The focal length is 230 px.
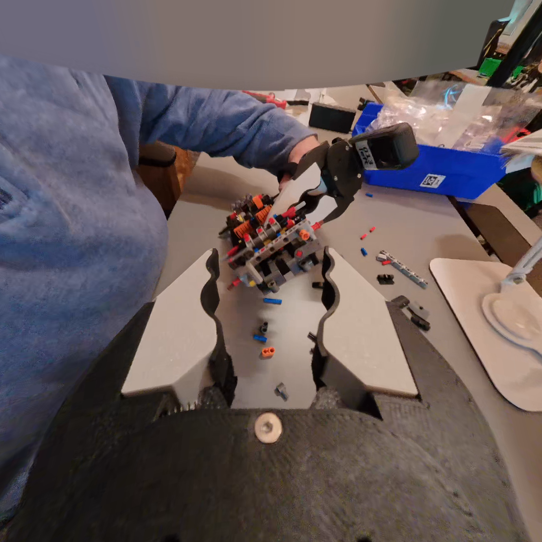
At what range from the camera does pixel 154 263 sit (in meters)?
0.285

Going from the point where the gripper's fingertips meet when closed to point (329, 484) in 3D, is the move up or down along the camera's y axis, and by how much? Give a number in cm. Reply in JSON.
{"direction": "down", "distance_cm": 5.4}

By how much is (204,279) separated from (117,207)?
0.185 m

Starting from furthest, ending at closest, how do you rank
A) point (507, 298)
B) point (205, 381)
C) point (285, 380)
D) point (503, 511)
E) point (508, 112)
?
point (508, 112)
point (507, 298)
point (285, 380)
point (205, 381)
point (503, 511)

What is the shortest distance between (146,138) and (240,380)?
374 millimetres

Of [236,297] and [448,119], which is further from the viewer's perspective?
[448,119]

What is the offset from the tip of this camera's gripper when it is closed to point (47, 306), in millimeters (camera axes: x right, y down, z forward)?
(-157, 40, 6)

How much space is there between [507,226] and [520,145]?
0.232 meters

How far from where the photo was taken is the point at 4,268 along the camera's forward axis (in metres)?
0.136

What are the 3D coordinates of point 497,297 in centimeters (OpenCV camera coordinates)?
(34.7, 4.1, 34.8)

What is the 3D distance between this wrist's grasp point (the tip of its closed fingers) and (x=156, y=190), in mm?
741

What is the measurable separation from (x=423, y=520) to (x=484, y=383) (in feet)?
1.131

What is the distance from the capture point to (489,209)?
1.703 ft

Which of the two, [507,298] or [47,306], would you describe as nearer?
[47,306]

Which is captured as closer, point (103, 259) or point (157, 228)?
point (103, 259)

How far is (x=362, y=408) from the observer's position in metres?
0.065

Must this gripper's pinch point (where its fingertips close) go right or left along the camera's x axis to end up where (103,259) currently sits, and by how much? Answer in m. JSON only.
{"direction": "left", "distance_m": 0.150}

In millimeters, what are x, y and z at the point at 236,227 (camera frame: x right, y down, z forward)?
(-44, -55, 291)

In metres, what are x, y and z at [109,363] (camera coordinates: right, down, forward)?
(-0.047, 0.027, 0.066)

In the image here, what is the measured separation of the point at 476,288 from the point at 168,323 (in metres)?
0.462

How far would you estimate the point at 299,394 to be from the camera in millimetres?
245

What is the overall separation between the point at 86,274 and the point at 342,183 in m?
0.299

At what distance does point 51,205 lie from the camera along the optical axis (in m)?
0.152

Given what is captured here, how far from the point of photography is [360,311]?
0.085m

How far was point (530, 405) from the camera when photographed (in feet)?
0.857

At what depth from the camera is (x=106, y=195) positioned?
0.210 meters

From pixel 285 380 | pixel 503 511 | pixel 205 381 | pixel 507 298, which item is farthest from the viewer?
pixel 507 298
